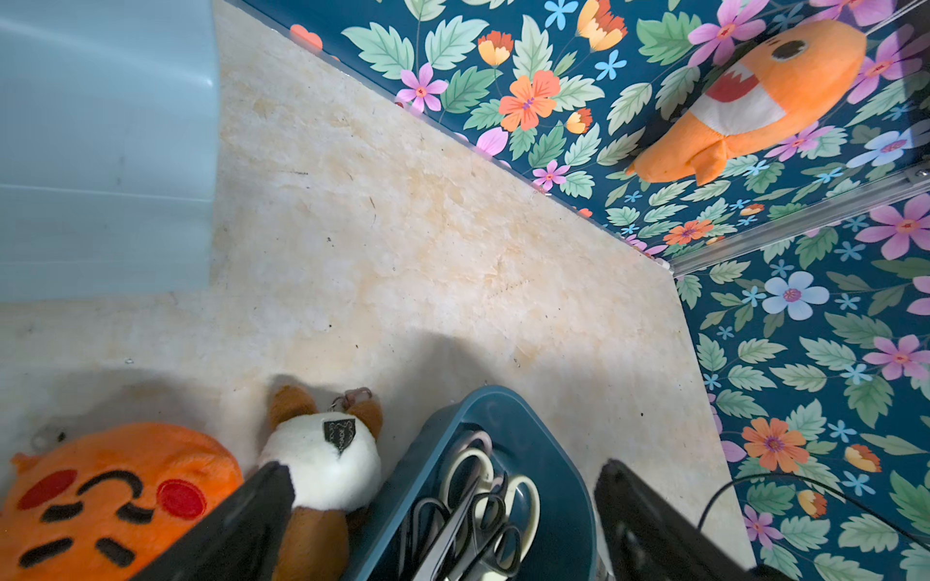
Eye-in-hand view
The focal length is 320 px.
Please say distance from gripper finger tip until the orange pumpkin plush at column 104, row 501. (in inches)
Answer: 5.4
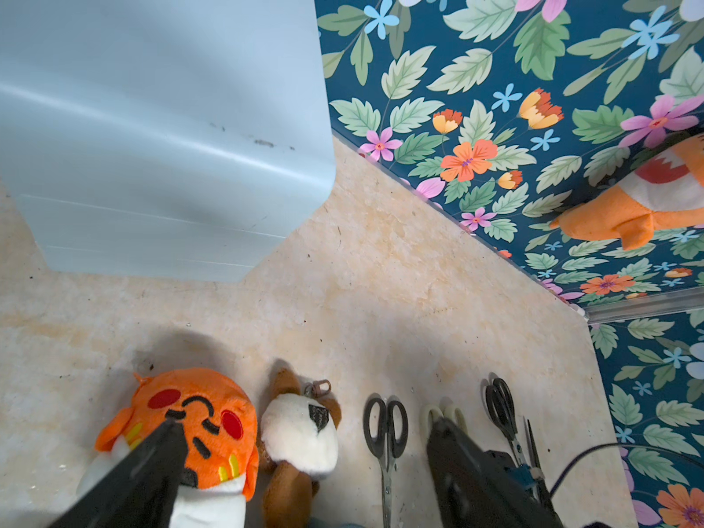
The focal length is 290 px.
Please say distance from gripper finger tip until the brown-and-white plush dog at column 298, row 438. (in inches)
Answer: 5.9
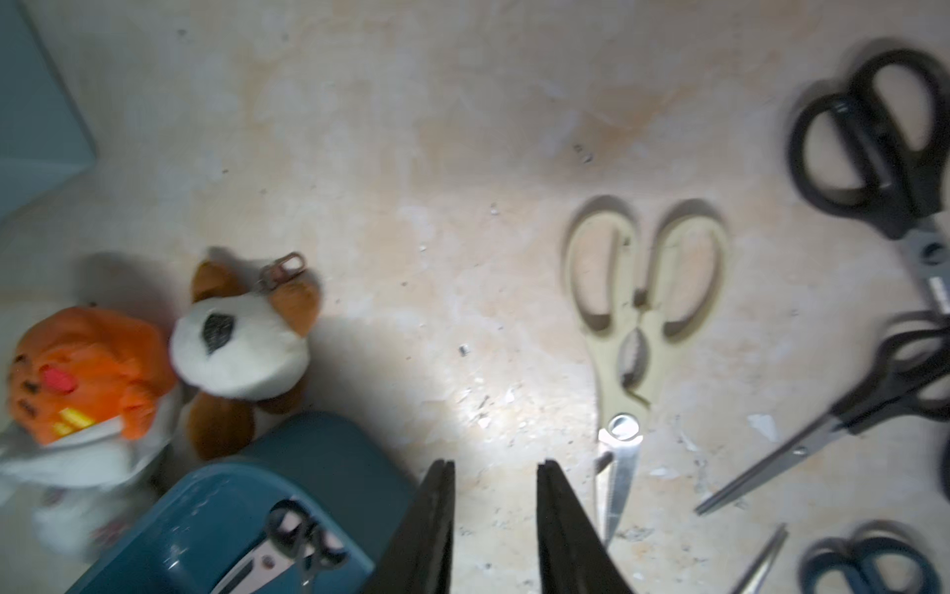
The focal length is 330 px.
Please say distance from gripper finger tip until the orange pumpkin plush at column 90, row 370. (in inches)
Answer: 8.6
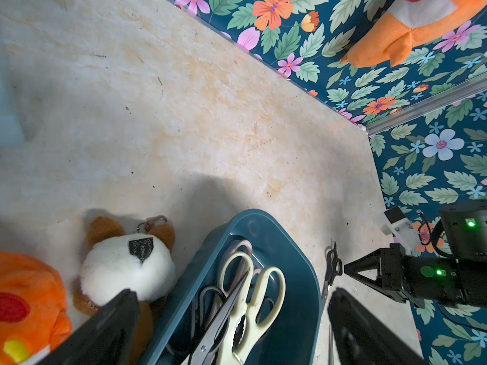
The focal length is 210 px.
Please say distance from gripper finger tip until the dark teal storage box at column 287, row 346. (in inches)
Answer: 7.5
